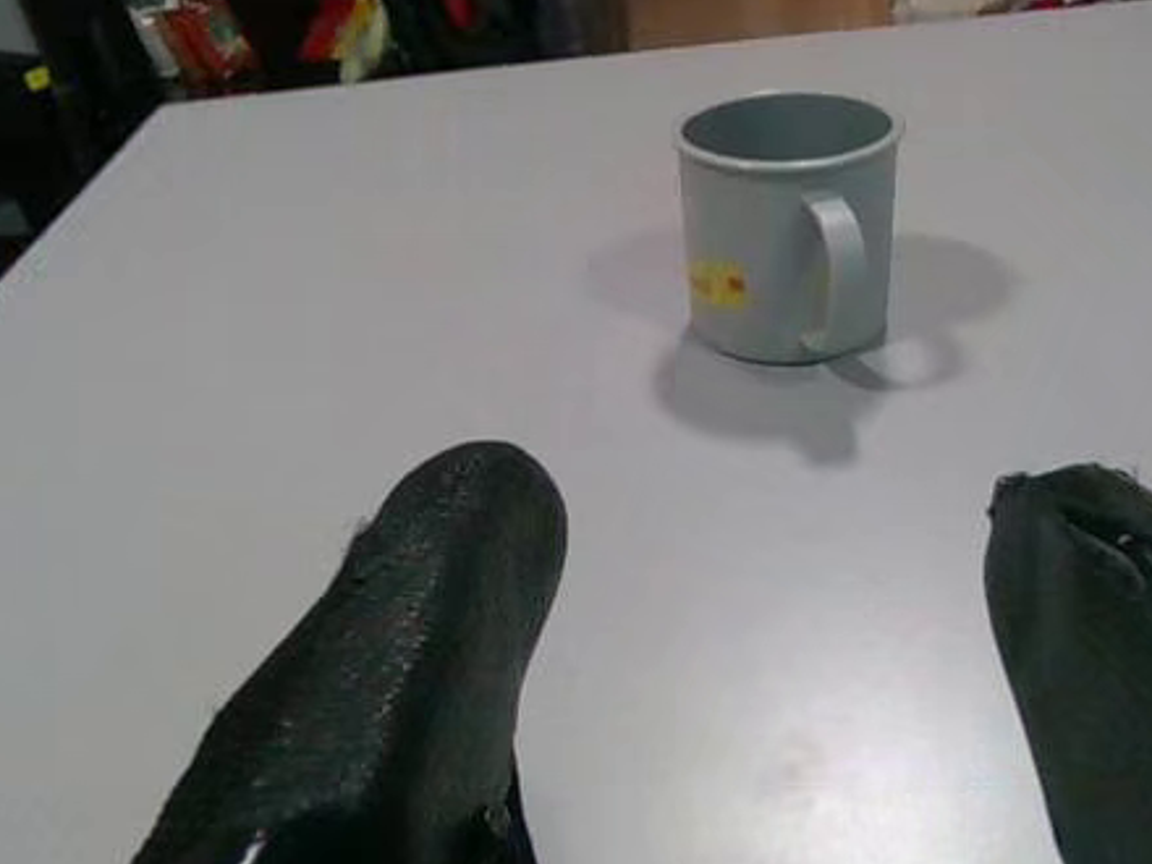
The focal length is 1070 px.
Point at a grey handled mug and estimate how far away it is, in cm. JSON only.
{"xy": [789, 174], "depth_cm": 34.2}
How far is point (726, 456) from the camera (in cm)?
35.3
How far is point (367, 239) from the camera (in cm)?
51.0
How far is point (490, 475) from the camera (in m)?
0.09
